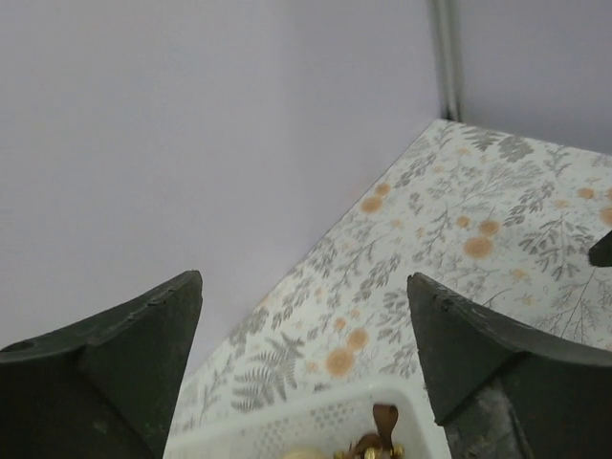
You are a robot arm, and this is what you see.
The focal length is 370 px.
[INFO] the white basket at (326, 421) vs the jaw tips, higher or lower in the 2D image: lower
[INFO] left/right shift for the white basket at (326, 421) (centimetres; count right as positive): 2.3
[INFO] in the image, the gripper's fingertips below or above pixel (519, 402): above
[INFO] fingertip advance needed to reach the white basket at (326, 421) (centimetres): 2.4
